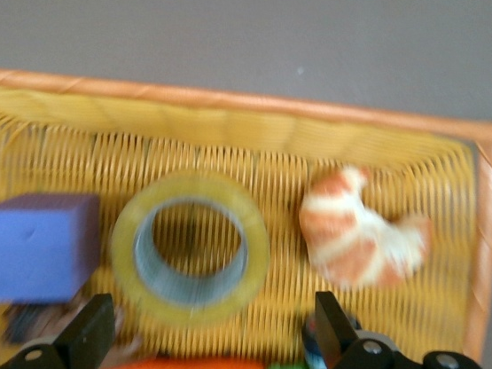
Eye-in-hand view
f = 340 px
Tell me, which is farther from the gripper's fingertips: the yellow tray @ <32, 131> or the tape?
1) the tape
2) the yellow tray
2
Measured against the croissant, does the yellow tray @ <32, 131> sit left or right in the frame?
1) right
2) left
2
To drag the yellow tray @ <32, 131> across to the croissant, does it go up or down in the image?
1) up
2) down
2
